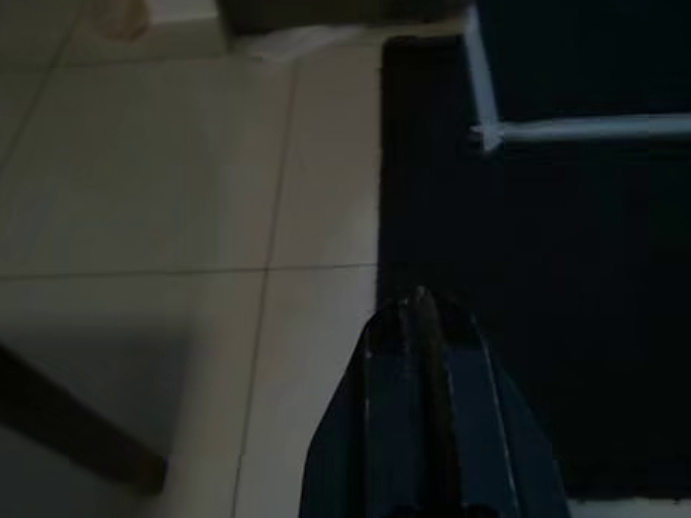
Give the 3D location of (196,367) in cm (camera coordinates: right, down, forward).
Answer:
(-20.3, 14.9, 86.7)

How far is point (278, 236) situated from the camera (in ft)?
3.162

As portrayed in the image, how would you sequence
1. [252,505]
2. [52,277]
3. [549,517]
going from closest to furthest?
[549,517]
[252,505]
[52,277]

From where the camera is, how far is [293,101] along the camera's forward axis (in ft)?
3.698

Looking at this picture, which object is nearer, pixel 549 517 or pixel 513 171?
pixel 549 517

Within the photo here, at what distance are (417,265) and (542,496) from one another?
836mm

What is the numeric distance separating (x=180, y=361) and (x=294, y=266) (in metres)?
0.209

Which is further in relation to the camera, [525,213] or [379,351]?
[525,213]

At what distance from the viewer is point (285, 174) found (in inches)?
40.58

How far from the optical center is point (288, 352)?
858mm

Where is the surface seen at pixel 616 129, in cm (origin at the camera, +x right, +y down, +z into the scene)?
(44.0, -21.1, 98.6)

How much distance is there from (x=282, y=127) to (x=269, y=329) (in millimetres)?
393

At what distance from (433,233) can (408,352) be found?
85.3 cm

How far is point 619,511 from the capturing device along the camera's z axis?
2.259ft

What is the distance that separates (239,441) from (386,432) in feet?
2.532

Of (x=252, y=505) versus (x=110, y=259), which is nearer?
(x=252, y=505)

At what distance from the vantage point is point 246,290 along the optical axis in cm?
91.9

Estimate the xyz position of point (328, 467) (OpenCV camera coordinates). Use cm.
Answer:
(-0.2, 2.5, 7.6)

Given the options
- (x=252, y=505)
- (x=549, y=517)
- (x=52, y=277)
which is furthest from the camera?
(x=52, y=277)

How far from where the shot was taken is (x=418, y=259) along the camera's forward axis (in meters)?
0.905

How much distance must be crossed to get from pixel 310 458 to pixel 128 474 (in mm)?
732

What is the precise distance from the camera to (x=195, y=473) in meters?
0.792

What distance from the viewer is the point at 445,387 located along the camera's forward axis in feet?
0.257
